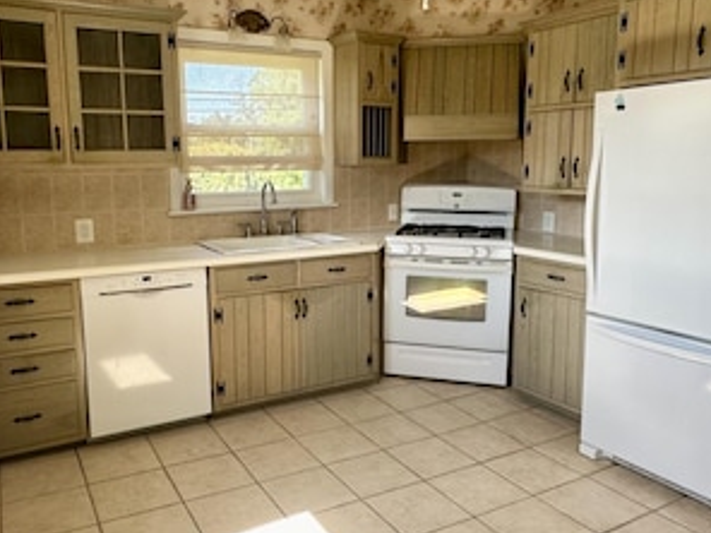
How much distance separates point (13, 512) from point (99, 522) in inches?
15.1

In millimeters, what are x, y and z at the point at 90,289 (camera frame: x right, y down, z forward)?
(-1271, 105, 2963)

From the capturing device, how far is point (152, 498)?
267 cm

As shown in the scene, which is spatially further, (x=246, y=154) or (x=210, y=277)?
(x=246, y=154)

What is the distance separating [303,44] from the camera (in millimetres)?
3990

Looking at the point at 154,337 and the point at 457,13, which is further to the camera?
the point at 457,13

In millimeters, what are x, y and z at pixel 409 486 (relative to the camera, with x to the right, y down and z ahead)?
(231, 960, 2781)

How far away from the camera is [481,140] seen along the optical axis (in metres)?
4.28

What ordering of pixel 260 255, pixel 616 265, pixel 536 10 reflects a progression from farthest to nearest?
1. pixel 536 10
2. pixel 260 255
3. pixel 616 265

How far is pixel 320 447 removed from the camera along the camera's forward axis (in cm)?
312

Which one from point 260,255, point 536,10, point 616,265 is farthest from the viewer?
point 536,10

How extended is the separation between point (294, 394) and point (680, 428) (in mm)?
1995

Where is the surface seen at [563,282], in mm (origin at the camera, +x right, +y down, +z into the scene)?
(1115, 79, 3416)

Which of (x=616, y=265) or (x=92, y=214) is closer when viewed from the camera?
(x=616, y=265)

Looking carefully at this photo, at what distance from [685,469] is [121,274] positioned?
2.65m

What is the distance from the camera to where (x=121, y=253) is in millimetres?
3384

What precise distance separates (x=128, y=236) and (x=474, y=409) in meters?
2.22

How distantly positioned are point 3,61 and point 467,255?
2.63 metres

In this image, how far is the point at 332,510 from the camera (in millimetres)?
2590

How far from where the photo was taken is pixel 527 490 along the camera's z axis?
2.77 m

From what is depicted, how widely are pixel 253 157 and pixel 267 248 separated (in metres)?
0.68

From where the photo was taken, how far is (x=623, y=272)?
9.16ft

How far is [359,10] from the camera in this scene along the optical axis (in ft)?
13.8
